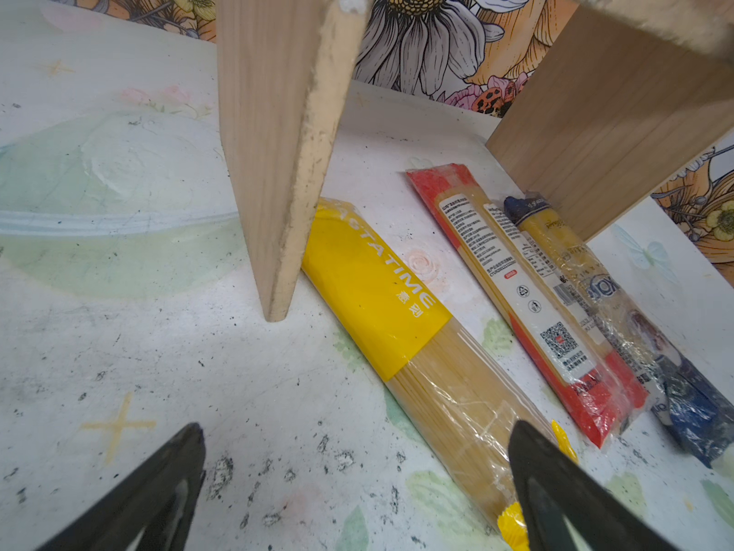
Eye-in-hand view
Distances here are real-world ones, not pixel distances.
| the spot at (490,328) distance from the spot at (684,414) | 17.5 cm. |
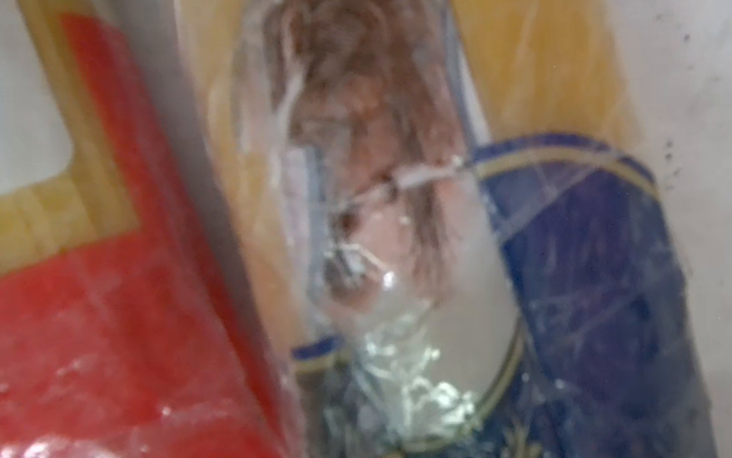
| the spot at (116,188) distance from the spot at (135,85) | 1.8 cm. |
